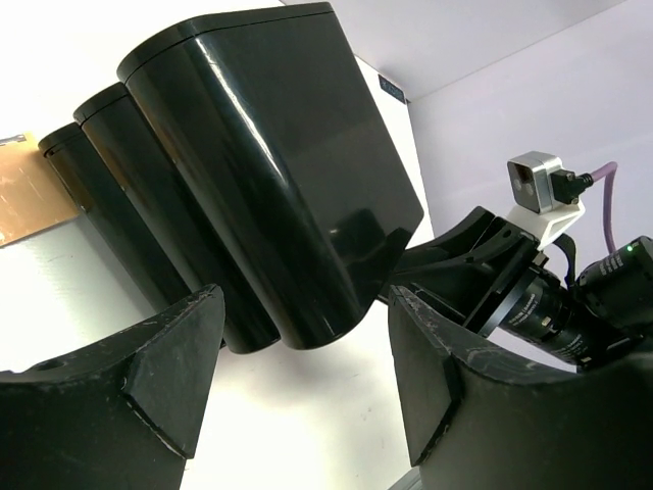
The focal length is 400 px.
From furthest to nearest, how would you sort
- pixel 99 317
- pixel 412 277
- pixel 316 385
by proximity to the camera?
pixel 316 385, pixel 99 317, pixel 412 277

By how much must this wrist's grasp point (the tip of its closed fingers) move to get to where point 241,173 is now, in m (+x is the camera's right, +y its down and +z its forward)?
(-0.035, -0.056, 0.057)

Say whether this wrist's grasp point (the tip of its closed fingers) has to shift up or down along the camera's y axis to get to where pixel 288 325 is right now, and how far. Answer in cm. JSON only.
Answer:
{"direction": "down", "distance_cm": 2.7}

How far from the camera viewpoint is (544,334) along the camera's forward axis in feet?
1.041

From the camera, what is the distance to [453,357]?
0.081 metres

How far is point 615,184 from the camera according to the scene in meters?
0.689

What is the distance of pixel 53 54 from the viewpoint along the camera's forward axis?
31.7 centimetres

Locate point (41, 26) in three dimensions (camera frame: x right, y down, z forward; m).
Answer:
(-0.221, -0.177, 0.315)

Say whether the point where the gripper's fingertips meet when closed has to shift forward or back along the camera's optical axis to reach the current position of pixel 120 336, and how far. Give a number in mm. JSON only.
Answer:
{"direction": "back", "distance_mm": 55}

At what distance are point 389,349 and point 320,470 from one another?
214mm

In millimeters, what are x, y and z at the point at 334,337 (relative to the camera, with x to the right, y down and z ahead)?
(9, 51, 233)

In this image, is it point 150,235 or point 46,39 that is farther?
point 46,39

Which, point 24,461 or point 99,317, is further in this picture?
point 99,317

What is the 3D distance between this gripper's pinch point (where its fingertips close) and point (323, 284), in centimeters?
7.8

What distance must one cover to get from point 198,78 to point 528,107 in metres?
0.774

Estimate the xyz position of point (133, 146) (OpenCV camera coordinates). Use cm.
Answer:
(-10.8, -5.9, 23.0)

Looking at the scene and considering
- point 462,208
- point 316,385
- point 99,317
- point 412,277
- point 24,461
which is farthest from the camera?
point 462,208

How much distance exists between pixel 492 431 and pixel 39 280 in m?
0.310

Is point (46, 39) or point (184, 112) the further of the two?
point (46, 39)

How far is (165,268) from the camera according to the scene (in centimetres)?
29.4

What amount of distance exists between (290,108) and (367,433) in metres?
0.440

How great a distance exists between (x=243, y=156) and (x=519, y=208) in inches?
9.13

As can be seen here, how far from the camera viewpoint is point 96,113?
0.744ft

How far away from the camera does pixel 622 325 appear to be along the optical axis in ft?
0.961

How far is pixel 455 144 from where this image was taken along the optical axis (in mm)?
866

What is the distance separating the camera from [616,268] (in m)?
0.287

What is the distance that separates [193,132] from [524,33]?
78.3 centimetres
